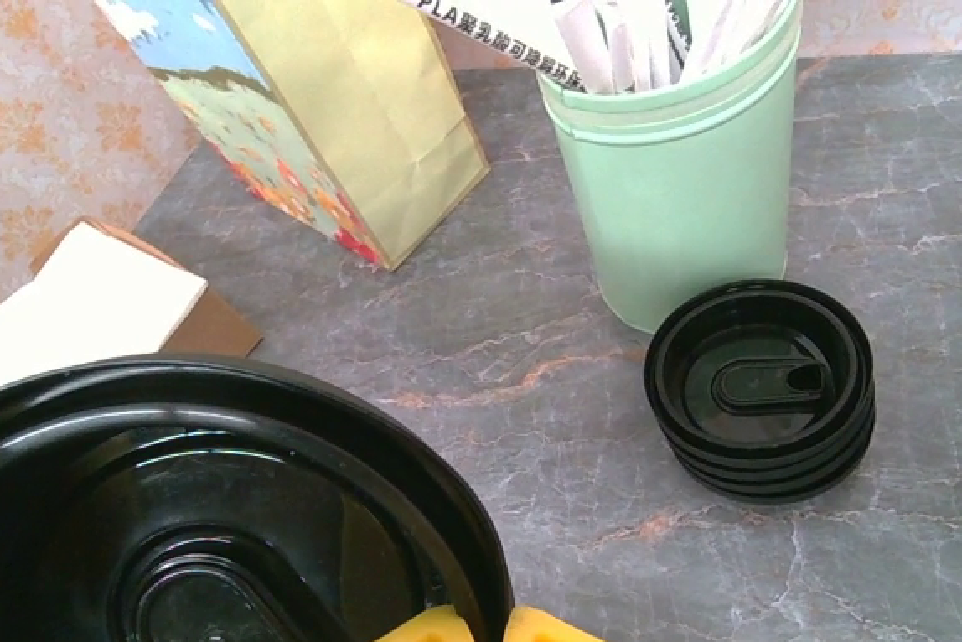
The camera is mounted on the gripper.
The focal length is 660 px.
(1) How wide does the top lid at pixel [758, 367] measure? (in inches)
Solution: 3.4 inches
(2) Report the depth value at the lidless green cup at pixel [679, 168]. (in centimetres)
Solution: 26.0 centimetres
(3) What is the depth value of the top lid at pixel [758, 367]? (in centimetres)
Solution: 28.9 centimetres
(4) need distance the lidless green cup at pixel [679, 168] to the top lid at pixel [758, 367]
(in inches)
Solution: 3.7 inches
